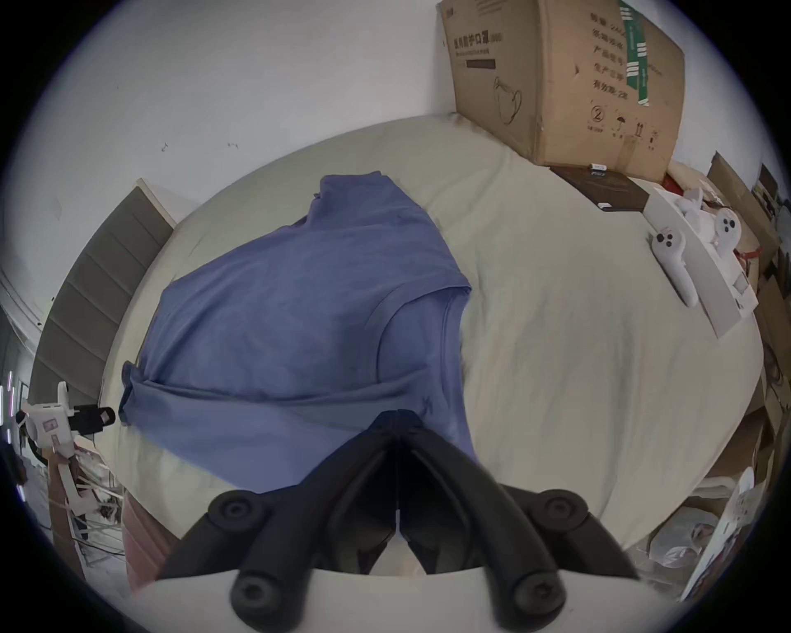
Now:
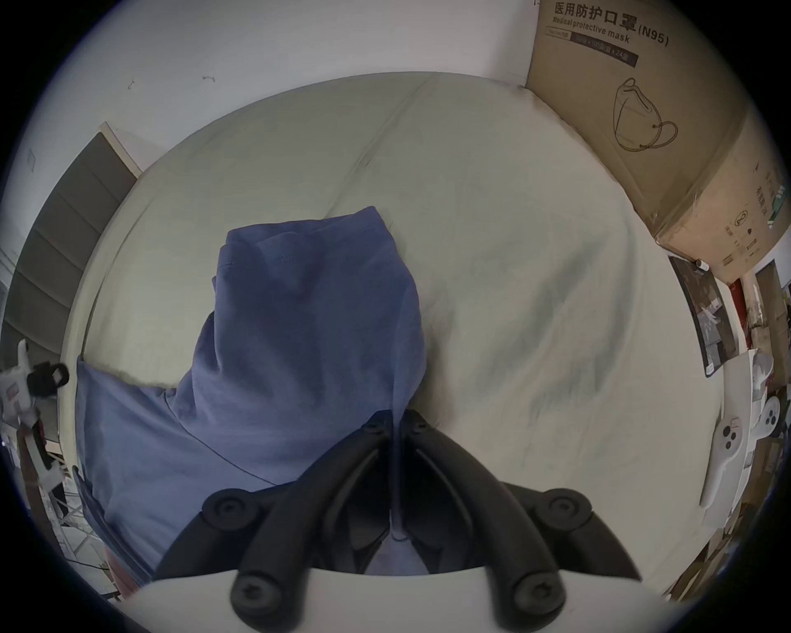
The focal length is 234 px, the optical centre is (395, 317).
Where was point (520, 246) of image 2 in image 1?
[430, 182]
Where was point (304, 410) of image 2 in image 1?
[348, 233]
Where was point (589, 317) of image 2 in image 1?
[466, 192]
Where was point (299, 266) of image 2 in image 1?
[341, 204]
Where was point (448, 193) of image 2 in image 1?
[398, 175]
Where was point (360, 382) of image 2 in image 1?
[368, 222]
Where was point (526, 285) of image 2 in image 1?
[432, 190]
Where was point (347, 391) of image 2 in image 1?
[364, 225]
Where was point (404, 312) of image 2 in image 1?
[382, 204]
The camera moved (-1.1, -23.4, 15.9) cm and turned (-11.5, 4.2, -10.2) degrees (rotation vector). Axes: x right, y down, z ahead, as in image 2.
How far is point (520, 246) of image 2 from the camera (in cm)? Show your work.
Match in image 1: (430, 182)
Lens distortion: too large to triangulate
Depth ≈ 15.2 cm
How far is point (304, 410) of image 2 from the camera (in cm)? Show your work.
Match in image 1: (348, 233)
Lens distortion: too large to triangulate
Depth ≈ 11.2 cm
